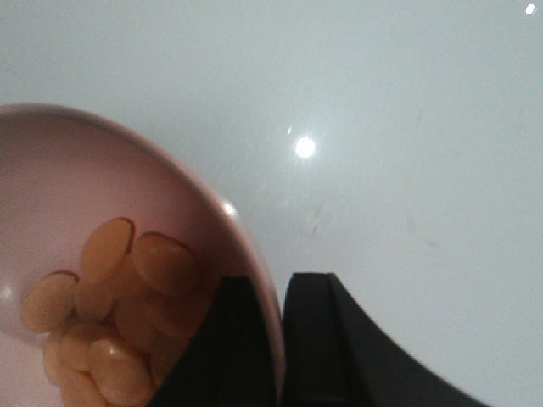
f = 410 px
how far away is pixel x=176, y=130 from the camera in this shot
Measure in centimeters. From where the picture was taken, pixel x=176, y=130 is about 34.3 centimeters away.
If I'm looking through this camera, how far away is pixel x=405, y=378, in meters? Pixel x=405, y=378 appears at a camera distance of 0.072 meters.
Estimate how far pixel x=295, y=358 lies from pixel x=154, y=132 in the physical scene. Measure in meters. As the crow flies, pixel x=154, y=132 to pixel x=295, y=358 is 0.286 meters.
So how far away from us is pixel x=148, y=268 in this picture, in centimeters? From the lens, pixel x=148, y=268 is about 15.1 centimeters away.
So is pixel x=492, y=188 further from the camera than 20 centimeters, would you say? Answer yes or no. yes
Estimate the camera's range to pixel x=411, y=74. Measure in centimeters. The estimated depth of pixel x=411, y=74 from the camera is 37.4 centimeters.
